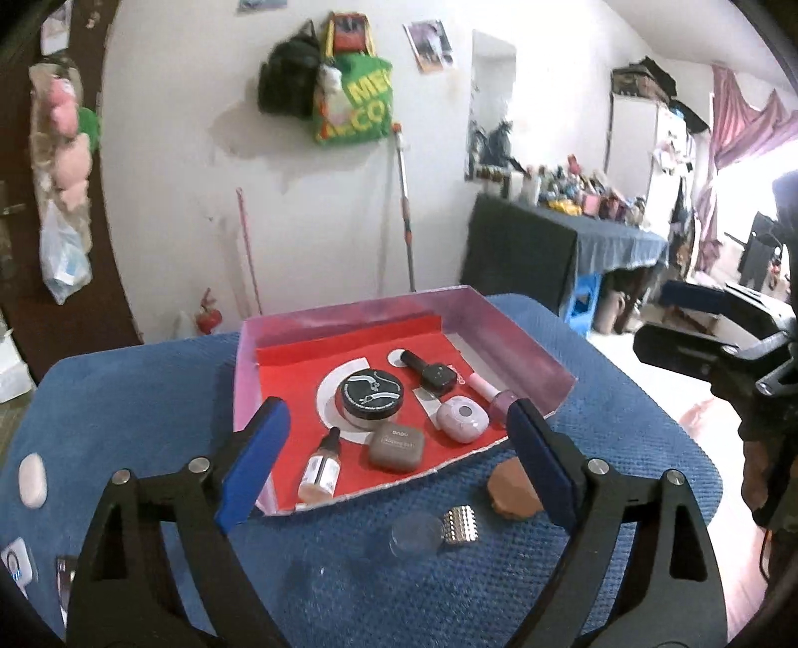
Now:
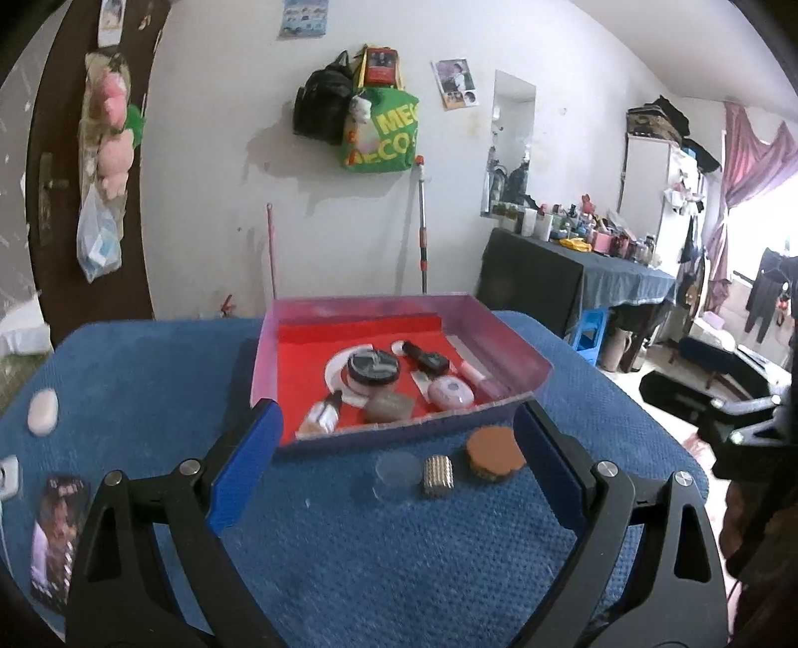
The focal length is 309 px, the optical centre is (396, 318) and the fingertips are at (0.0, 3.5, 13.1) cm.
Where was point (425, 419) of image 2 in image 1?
[440, 467]
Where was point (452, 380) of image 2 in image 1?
[463, 402]
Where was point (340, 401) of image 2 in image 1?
[339, 441]
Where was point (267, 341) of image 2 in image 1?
[246, 367]
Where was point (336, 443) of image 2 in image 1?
[342, 504]
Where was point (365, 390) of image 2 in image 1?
[365, 424]
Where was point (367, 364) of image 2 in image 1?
[364, 392]
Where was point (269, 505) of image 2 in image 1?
[282, 580]
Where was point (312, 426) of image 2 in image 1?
[312, 489]
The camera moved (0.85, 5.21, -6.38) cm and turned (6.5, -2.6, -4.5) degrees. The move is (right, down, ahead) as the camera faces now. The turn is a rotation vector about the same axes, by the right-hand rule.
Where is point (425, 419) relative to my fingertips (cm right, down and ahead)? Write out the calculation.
In image 1: (440, 467)
Lens distortion: too large to triangulate
Depth ≈ 26.8 cm
Right of the camera ≈ 2.7 cm
Down from the camera ≈ 9.1 cm
From the fingertips = (right, down, depth) - fingertips = (2.7, 9.1, 26.8) - (0.0, 3.5, 13.1) = (2.7, 5.6, 13.7) cm
Would the fingertips close on that exact spot? no
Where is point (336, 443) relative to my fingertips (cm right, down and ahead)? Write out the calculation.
In image 1: (342, 504)
Lens distortion: too large to triangulate
Depth ≈ 25.2 cm
Right of the camera ≈ -5.3 cm
Down from the camera ≈ 11.0 cm
From the fingertips = (right, down, depth) - fingertips = (-5.3, 11.0, 25.2) - (0.0, 3.5, 13.1) = (-5.3, 7.5, 12.1) cm
Would the fingertips close on that exact spot? no
